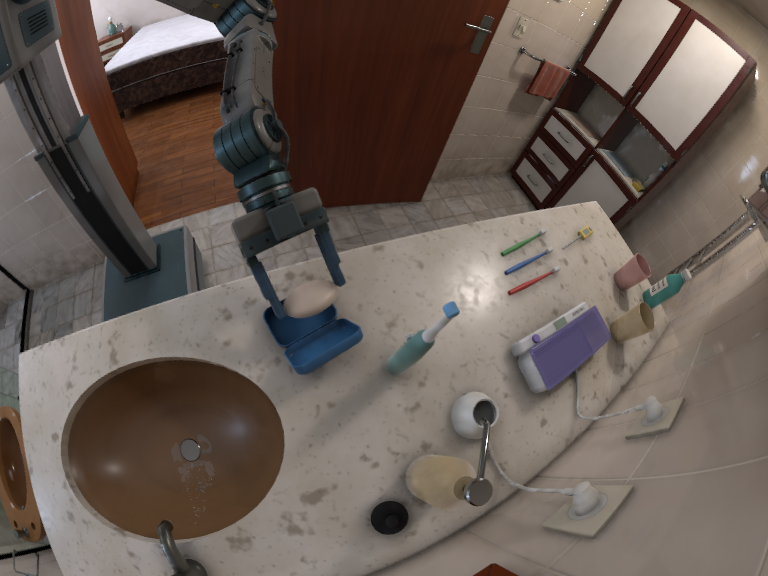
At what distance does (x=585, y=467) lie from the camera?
0.315m

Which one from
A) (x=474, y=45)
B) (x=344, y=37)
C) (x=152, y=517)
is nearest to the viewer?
(x=152, y=517)

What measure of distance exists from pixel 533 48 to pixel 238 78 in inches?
62.42

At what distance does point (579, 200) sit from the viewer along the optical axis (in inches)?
62.38

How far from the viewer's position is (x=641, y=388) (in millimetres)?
428

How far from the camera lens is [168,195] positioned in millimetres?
1402

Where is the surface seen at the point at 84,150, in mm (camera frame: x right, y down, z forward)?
(-766, -352, 427)

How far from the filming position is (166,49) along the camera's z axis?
138.4cm

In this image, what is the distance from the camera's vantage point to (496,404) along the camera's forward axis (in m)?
0.392

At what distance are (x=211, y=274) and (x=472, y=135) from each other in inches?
64.48

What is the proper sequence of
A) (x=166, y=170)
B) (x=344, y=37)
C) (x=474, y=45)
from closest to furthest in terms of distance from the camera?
(x=344, y=37) < (x=474, y=45) < (x=166, y=170)

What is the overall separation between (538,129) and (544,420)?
1.982 meters

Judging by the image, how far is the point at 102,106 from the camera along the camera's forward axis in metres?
0.838

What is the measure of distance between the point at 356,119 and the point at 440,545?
1.347 m

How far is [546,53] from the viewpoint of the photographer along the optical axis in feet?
3.656

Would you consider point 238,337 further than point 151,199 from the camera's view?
No

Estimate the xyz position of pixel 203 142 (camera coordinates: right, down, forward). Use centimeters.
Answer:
(-126.2, -101.8, 165.5)

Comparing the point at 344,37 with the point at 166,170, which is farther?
the point at 166,170

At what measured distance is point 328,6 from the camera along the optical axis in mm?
641

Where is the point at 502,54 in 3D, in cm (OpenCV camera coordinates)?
(58.9, -116.2, 108.7)

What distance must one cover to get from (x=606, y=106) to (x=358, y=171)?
5.783 ft

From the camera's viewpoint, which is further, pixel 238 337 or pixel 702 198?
pixel 702 198

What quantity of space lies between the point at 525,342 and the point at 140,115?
316.5cm
